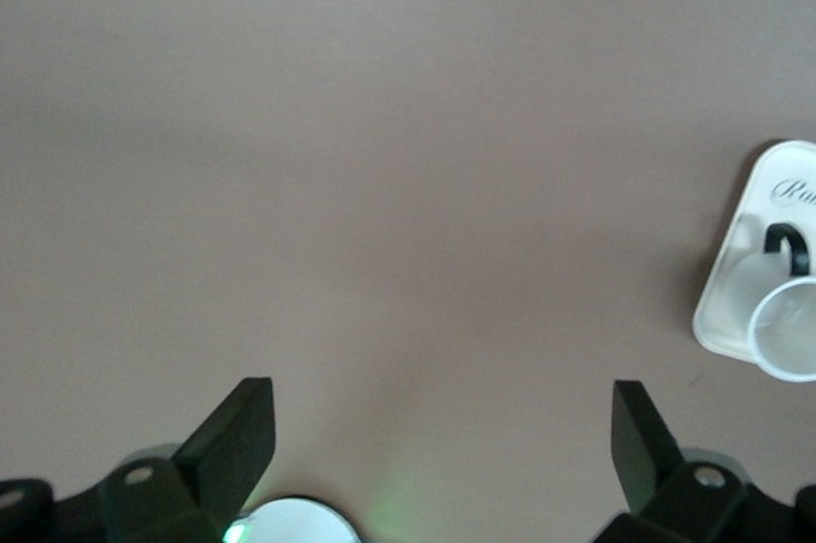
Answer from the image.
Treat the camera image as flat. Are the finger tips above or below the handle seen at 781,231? Below.
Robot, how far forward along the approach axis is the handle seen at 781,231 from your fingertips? 34.5cm.
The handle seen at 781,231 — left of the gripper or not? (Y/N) N.
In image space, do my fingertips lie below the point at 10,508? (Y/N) N.
